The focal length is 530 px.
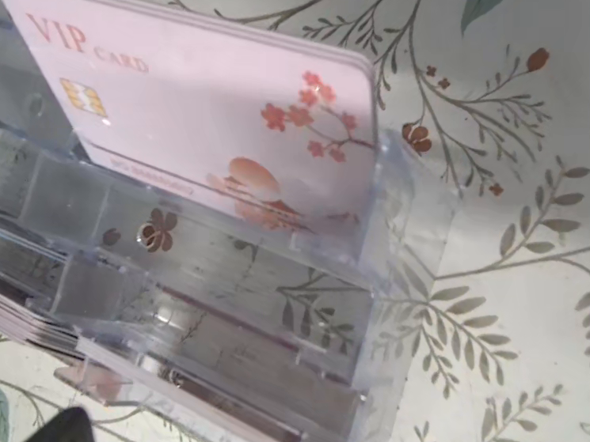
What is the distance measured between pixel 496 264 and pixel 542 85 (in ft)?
0.195

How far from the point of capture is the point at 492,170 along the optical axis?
0.176 m

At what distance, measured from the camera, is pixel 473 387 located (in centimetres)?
17.6

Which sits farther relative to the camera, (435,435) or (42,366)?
(42,366)

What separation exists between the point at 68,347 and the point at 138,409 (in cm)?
5.4

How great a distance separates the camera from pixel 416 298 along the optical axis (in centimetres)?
17.7

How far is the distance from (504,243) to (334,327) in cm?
6.5

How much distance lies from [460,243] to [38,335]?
0.135 m

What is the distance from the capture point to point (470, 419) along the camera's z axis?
0.577 feet

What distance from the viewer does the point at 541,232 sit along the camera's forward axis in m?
0.169

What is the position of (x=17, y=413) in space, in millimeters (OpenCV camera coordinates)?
(-111, 71, 249)

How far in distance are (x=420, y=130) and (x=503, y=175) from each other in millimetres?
33

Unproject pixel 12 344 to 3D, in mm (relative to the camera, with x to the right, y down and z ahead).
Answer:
(-118, 46, 254)

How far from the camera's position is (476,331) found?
176 millimetres

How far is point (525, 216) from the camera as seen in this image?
171 mm

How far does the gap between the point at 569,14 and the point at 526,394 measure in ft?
0.391

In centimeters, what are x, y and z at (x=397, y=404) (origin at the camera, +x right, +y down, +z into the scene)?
(3.5, 5.5, 18.3)

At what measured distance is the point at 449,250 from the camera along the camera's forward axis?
0.593 feet

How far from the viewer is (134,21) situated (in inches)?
4.02
